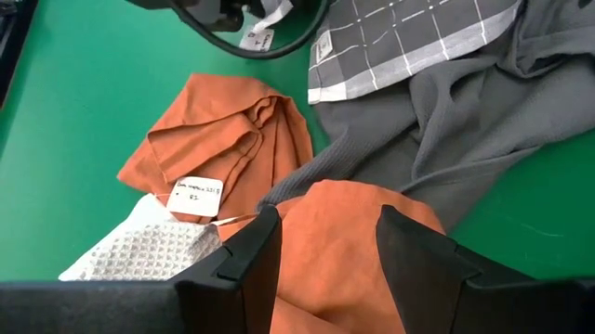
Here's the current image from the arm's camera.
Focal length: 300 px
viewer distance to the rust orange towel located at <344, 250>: 18.6 centimetres.
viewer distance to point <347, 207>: 18.9 centimetres.
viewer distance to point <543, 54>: 26.8 centimetres.
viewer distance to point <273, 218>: 9.2 centimetres.
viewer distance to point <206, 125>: 30.6 centimetres.
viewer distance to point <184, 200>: 28.4 centimetres.
